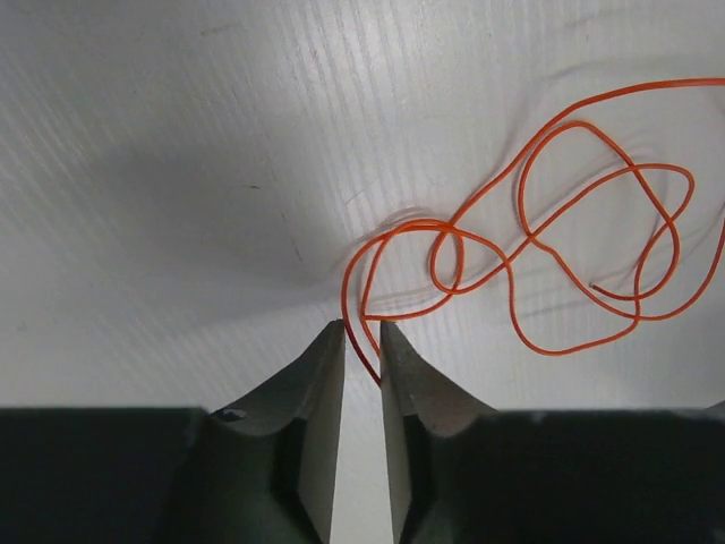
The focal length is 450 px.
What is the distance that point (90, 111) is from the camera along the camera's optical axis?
0.117 meters

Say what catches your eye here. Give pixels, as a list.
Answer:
- cables (544,243)

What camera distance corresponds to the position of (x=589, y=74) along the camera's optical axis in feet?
0.486

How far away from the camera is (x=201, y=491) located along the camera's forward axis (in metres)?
0.033

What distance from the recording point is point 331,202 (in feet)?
0.478

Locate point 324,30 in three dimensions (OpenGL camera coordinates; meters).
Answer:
(-0.011, 0.069, -0.122)

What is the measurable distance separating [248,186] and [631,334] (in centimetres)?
19.3

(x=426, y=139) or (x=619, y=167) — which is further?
(x=619, y=167)

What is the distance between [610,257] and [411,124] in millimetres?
110

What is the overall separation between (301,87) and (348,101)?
0.047 feet

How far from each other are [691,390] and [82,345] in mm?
306

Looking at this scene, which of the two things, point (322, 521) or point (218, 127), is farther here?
point (218, 127)

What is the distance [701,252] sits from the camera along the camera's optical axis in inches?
7.98

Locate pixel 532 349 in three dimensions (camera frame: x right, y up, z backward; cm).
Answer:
(7.7, -3.2, -20.2)

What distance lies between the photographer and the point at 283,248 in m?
0.149

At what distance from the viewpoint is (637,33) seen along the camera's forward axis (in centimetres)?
14.6

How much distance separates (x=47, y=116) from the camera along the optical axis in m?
0.115

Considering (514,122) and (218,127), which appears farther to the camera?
(514,122)
